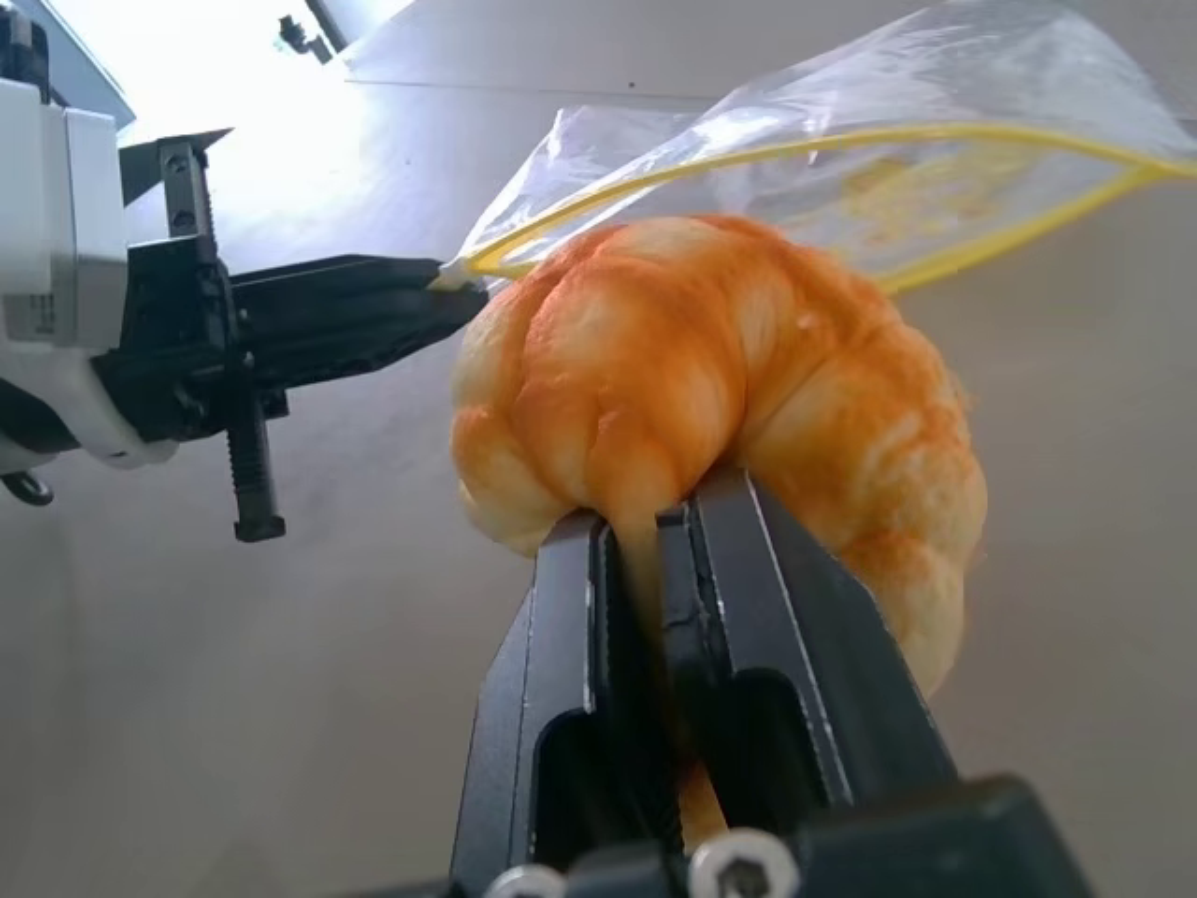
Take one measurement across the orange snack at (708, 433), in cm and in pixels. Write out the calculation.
Real size ≈ 7.4 cm
Edges: (455, 387), (987, 484)
Size in pixels = sqrt((987 - 455)^2 + (484 - 387)^2) = 541 px
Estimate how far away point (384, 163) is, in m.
0.421
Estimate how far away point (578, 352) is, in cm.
8.7
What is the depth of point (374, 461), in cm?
24.6
